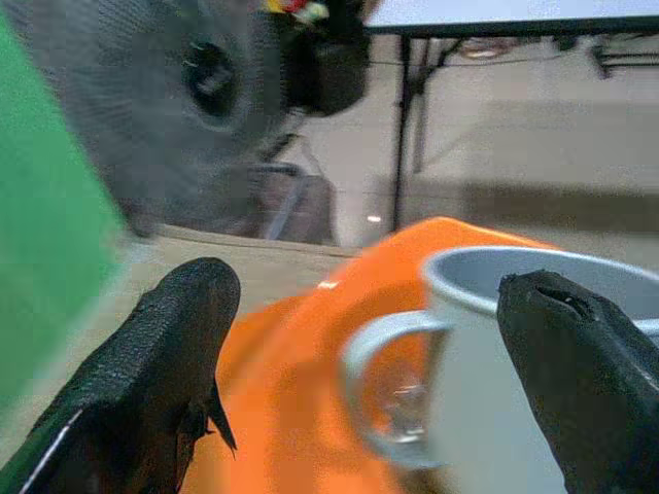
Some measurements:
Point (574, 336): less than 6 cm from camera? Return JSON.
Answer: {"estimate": false}
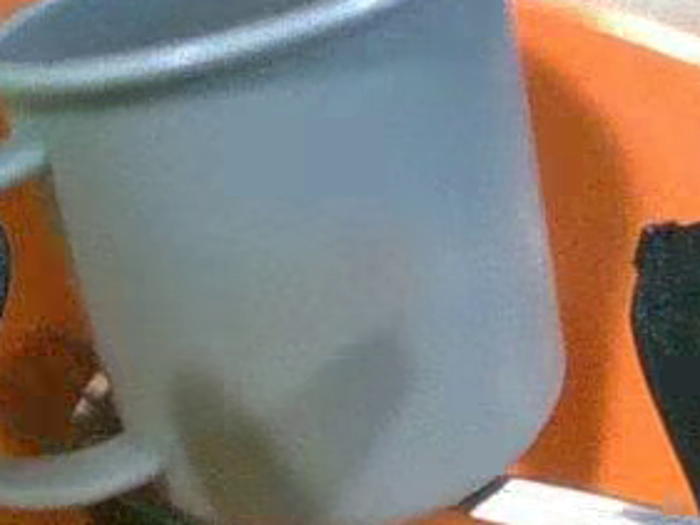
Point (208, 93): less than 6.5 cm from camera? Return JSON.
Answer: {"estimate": false}
